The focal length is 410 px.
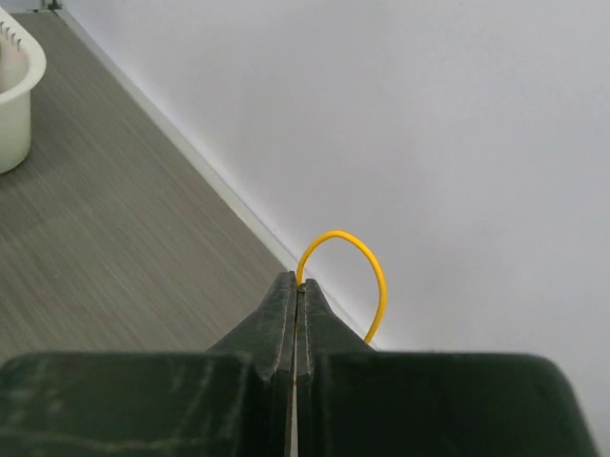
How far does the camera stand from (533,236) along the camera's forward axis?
1.363ft

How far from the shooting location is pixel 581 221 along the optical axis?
382 mm

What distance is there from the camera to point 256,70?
0.57 meters

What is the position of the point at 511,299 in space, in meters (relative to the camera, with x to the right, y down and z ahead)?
(0.232, 0.080, 0.458)

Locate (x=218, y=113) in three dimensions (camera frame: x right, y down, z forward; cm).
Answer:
(-13.7, -18.1, 65.3)

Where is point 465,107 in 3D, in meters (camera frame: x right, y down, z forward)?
(0.159, -0.120, 0.410)

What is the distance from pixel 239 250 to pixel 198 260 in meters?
0.07

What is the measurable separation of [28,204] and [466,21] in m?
0.56

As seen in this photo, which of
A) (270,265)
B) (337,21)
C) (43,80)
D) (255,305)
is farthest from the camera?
(43,80)

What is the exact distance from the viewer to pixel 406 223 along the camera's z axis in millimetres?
509

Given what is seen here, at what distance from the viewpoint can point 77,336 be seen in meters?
0.46

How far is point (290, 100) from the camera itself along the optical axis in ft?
1.80

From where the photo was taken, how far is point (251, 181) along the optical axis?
669 mm

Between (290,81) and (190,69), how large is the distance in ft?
0.69

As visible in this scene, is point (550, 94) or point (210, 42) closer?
point (550, 94)

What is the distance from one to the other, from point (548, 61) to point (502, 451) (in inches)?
16.03

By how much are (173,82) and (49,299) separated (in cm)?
40.5

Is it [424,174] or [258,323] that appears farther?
[424,174]

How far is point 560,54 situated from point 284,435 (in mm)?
396

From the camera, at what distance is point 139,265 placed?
21.43 inches

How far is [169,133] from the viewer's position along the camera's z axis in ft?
2.34

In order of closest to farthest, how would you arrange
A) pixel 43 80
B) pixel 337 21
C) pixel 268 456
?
pixel 268 456, pixel 337 21, pixel 43 80

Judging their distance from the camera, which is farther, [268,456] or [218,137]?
[218,137]
